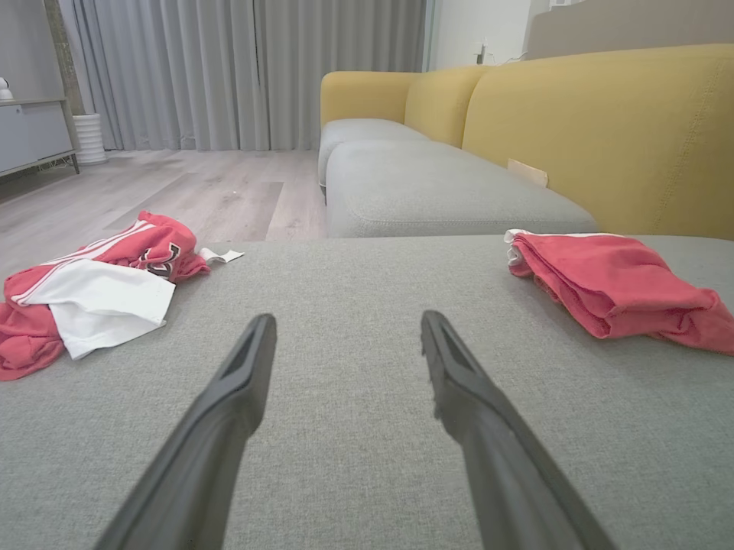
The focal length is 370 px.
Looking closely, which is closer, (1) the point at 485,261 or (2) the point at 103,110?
(1) the point at 485,261

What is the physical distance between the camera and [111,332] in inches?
11.71

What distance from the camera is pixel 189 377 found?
0.267 meters

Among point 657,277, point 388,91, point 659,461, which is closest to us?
point 659,461

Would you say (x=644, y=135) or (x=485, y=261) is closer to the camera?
(x=485, y=261)

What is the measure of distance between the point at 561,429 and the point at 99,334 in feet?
1.173

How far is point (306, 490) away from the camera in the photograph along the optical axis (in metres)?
0.204

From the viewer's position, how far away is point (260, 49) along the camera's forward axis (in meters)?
3.393

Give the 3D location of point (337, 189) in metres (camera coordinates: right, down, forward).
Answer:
(-0.085, -0.243, 1.072)

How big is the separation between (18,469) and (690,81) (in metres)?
1.052

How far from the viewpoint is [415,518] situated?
7.73 inches

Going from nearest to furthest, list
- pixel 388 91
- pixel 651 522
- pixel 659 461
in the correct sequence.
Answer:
1. pixel 651 522
2. pixel 659 461
3. pixel 388 91

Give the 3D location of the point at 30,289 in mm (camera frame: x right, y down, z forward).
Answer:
(-291, 12, 298)

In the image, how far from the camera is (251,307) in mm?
347

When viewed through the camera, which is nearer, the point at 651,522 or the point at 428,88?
the point at 651,522

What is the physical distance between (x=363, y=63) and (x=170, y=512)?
4.062m

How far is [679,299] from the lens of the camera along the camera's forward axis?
0.954 feet

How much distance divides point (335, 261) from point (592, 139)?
80.7 cm

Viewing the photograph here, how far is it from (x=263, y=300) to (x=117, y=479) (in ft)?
0.628

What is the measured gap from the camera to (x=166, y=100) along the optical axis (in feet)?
11.378

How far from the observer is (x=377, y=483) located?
0.687 feet

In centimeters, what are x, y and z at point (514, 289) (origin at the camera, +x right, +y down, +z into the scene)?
(15.1, 1.5, 39.2)

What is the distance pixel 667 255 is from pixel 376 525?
0.535 metres
